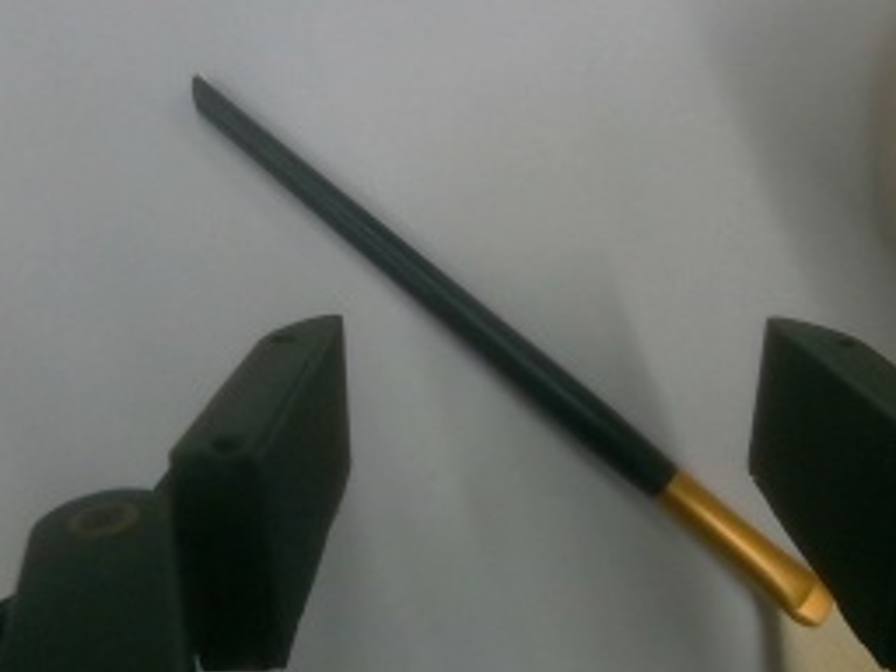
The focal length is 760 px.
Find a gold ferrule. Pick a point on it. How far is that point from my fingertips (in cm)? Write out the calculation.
Where the fingertips would meet: at (542, 377), depth ≈ 11.2 cm
Gold ferrule: at (715, 526), depth ≈ 13.3 cm
Ahead = object depth - fingertip depth = 13.3 - 11.2 = 2.1 cm
Right of the fingertips ≈ 3.2 cm
Down from the fingertips ≈ 2.8 cm
Straight-line distance = sqrt(ahead^2 + right^2 + down^2) = sqrt(2.1^2 + 3.2^2 + 2.8^2) = 4.7 cm
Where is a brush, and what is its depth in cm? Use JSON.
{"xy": [579, 411], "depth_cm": 13.4}
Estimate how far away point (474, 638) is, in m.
0.135
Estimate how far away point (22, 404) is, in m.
0.135
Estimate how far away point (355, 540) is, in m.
0.136
